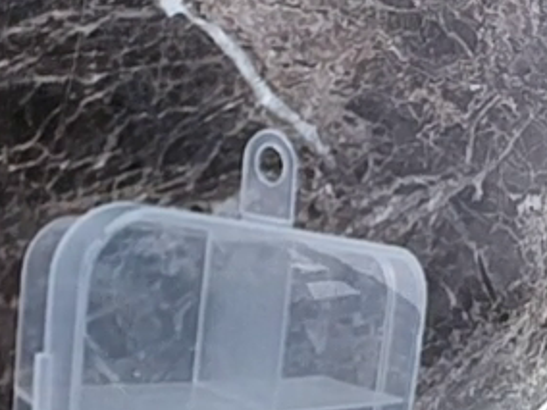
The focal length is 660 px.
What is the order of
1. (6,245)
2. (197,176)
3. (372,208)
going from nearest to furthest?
(6,245) < (197,176) < (372,208)

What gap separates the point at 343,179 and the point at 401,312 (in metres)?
0.031

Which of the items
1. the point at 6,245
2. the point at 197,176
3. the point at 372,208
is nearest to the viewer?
the point at 6,245

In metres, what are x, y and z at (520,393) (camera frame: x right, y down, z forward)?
(0.075, 0.055, 0.185)

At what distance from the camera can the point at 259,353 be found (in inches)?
4.00

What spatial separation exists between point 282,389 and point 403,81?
2.88 inches

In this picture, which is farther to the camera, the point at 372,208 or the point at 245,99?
the point at 372,208

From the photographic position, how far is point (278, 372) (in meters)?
0.103

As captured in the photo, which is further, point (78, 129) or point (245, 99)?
point (245, 99)

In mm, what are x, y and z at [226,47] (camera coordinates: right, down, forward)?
(-8, -26, 108)

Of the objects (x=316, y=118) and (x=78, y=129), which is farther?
(x=316, y=118)

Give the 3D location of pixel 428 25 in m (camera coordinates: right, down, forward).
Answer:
(0.036, -0.042, 0.147)

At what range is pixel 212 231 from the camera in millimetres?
99

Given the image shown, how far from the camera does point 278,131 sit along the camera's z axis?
117 millimetres

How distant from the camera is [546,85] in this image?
19.0 cm

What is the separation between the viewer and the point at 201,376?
9.6 centimetres

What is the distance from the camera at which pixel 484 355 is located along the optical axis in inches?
6.61

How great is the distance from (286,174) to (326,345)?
3.1 cm

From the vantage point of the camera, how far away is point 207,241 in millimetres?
98

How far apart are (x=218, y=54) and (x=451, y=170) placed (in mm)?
71

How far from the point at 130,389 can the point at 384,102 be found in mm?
80

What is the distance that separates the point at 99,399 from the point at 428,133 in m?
0.095

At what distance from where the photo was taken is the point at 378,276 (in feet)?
0.365
